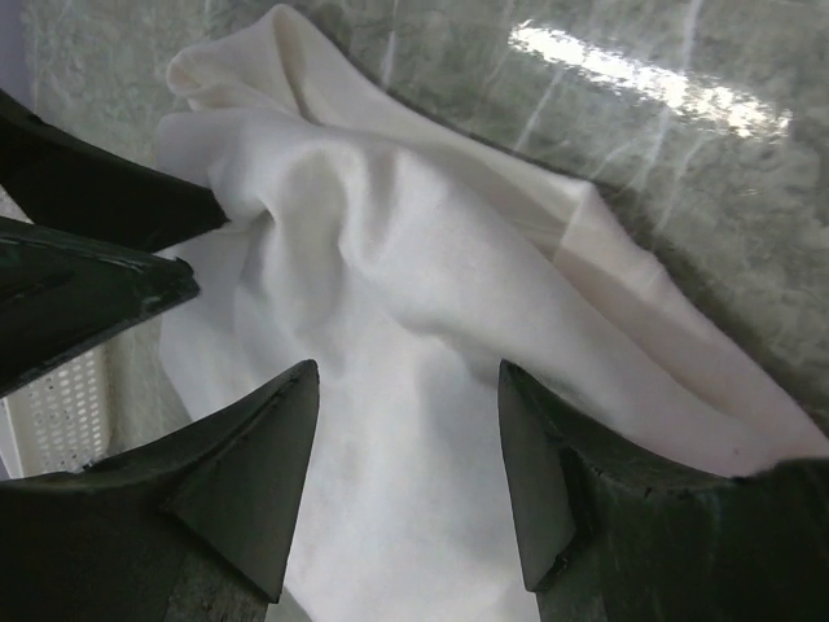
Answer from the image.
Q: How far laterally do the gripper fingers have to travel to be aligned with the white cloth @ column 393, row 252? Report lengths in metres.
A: Left: 0.004 meters.
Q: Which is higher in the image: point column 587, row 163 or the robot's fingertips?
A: Point column 587, row 163.
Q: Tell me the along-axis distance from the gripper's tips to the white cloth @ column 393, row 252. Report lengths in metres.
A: 0.027 meters.
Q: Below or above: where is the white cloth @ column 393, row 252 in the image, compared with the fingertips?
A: Above.
